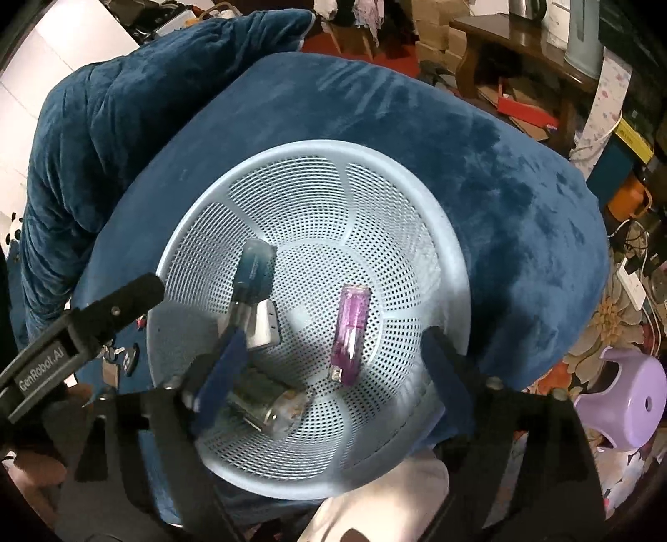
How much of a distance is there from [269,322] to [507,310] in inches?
7.63

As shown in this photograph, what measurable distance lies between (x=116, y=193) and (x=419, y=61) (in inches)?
60.09

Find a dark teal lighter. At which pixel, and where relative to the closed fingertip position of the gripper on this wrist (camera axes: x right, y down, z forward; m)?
[254,271], offset (-0.068, -0.032, 0.095)

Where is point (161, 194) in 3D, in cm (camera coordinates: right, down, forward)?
(-35.3, -15.3, 44.3)

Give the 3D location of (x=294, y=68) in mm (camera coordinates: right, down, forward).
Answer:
(-76, -434, 436)

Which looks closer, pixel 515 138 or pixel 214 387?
pixel 214 387

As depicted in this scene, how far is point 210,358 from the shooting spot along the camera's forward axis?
0.085 m

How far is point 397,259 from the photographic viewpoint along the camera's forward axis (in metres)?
0.194

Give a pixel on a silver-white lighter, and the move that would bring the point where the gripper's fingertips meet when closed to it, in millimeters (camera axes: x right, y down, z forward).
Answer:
(263, 323), offset (-58, 13, 84)

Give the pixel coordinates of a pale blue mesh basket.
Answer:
[313, 146]

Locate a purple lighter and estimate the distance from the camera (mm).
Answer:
[350, 334], 190 mm

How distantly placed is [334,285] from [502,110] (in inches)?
39.11

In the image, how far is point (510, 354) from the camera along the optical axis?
153mm

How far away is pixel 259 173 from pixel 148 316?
0.170 metres

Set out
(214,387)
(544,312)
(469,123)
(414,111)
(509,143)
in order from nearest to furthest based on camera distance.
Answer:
1. (214,387)
2. (544,312)
3. (509,143)
4. (469,123)
5. (414,111)

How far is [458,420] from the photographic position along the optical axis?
66 mm

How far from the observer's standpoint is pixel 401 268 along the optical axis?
0.192 metres

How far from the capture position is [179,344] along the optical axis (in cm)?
20.6

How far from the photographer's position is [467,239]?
184 millimetres

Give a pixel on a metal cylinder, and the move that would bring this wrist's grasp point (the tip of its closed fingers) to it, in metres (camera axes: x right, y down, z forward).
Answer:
(267, 407), offset (-0.045, 0.062, 0.028)

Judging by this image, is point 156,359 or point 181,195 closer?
point 156,359

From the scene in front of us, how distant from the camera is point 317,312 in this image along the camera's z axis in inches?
8.47

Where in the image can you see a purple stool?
(630,400)
